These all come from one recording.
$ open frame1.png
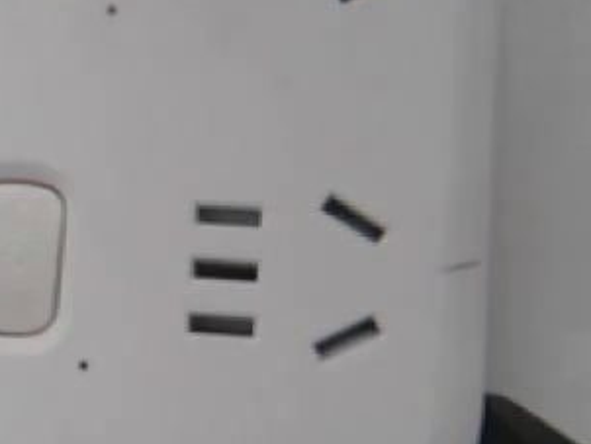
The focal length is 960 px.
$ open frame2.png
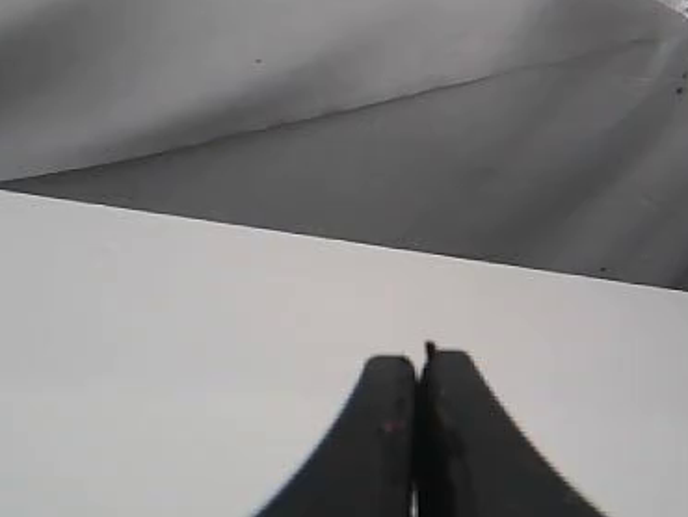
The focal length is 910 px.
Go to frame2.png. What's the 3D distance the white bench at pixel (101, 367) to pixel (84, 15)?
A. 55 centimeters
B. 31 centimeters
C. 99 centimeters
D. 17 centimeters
A.
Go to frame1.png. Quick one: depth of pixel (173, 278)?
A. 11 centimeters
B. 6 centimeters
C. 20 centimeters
A.
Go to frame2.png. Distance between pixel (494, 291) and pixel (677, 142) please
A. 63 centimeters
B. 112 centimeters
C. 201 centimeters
A.
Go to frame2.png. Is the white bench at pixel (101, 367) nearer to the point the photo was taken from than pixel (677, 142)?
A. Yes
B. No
A.
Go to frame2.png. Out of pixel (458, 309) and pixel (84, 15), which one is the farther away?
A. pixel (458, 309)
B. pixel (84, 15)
B.
